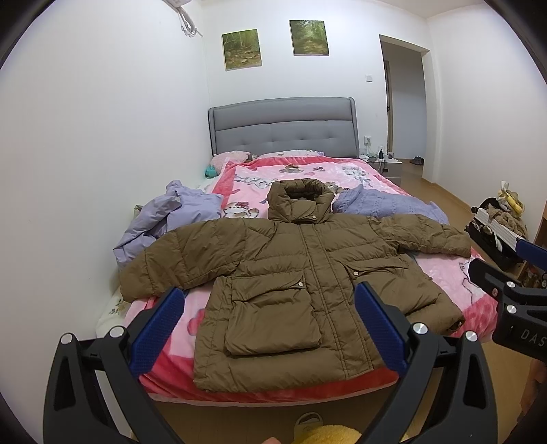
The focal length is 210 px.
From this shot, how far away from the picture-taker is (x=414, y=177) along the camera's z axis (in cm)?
270.0

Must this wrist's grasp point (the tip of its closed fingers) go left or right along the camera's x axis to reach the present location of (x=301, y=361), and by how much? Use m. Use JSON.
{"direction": "right", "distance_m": 0.059}

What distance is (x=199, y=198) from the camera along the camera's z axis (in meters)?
0.779

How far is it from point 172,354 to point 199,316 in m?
0.128

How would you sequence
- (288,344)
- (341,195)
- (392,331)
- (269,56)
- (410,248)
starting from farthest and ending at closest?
(269,56)
(341,195)
(410,248)
(288,344)
(392,331)

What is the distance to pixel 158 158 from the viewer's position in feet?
3.340

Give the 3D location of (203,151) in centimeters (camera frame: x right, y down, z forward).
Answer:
(-61.9, -74.3, 179.3)

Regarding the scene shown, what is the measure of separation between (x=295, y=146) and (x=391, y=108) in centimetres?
270.7

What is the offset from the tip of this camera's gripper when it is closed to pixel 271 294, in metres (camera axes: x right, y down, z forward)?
(0.004, 0.116, 0.352)

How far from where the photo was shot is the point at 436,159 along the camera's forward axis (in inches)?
86.02

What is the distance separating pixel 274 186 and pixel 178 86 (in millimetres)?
1178

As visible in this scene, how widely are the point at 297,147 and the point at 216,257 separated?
1761 mm

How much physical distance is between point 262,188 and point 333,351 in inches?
40.96

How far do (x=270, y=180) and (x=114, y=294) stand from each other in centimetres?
114.0

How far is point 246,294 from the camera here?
1.647 feet

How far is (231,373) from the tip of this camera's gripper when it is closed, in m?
0.307

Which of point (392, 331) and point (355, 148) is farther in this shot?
point (355, 148)

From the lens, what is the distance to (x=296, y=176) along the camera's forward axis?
1429 mm

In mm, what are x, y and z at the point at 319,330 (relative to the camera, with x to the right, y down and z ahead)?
(106, 209, 399)

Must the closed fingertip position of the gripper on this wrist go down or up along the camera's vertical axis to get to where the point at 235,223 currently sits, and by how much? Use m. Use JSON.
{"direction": "up", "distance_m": 0.058}

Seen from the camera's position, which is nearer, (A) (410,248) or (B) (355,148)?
(A) (410,248)

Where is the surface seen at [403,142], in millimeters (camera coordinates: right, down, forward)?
(2674, -1758, 3291)

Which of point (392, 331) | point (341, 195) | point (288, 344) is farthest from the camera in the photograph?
point (341, 195)

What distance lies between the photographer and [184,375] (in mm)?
362

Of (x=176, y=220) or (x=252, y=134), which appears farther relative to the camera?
(x=252, y=134)

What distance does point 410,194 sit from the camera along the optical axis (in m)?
2.158

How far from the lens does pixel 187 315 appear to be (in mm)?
491
